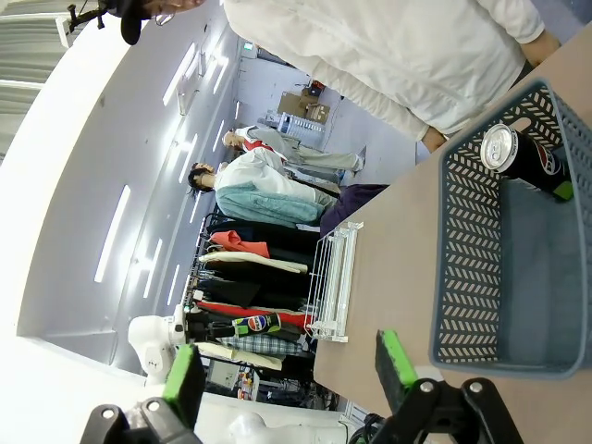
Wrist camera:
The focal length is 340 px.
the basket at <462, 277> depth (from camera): 42 centimeters
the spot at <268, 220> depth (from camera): 227 centimeters
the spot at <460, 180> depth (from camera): 46 centimeters
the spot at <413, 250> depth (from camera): 71 centimeters
